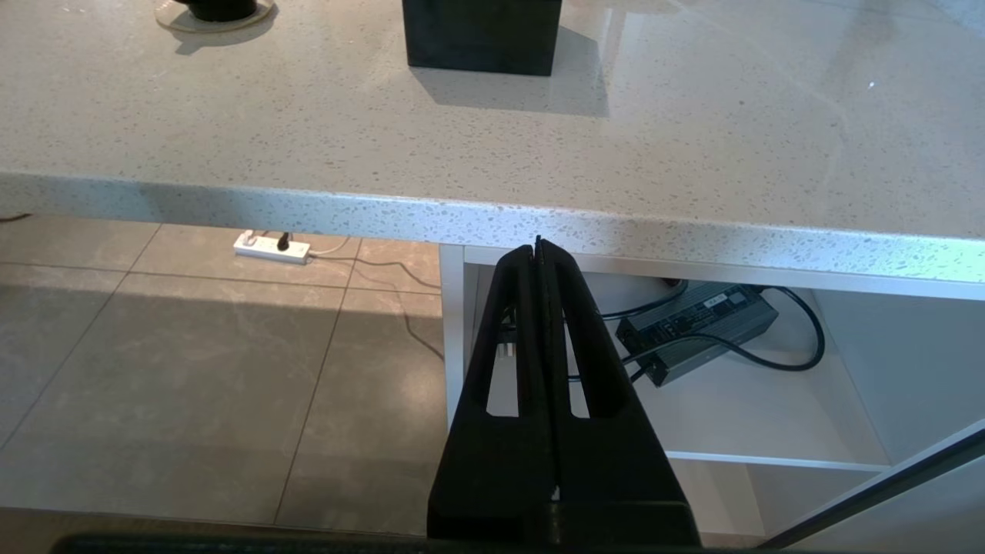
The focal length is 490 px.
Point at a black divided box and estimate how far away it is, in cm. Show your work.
Location: (477, 35)
Opposite edges: (405, 37), (555, 37)
Span in the image = 555 - 405 = 150 px
Actual span ≈ 12.0 cm
Distance from the camera = focal length · actual span / span in the image = 490 · 12.0 / 150 = 39.2 cm
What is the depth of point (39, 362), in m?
1.165
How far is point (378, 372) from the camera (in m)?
1.197
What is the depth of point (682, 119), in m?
0.367
